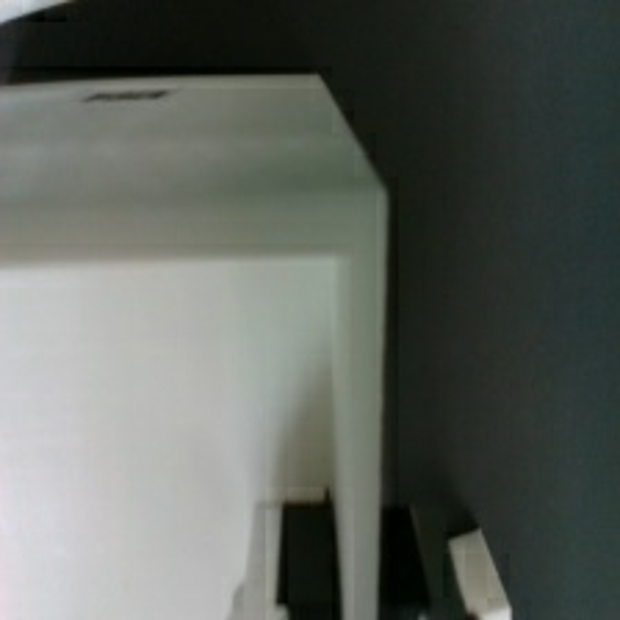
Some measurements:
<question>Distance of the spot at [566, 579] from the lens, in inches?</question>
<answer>8.2</answer>
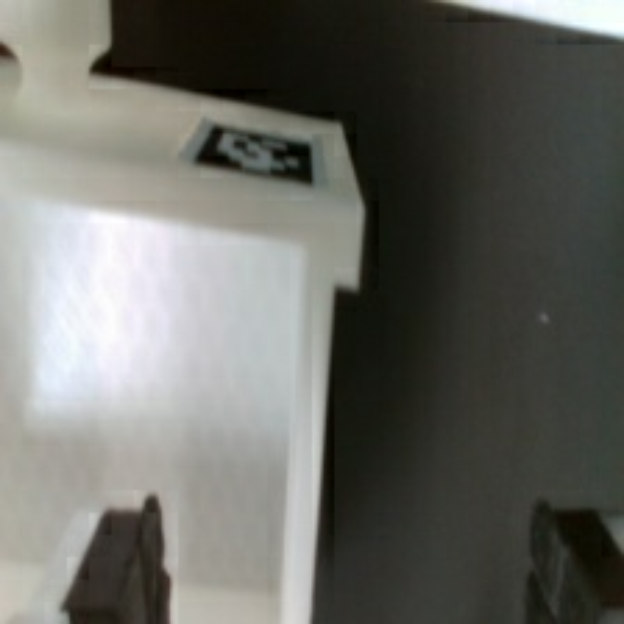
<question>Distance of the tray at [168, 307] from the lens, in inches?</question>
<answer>4.5</answer>
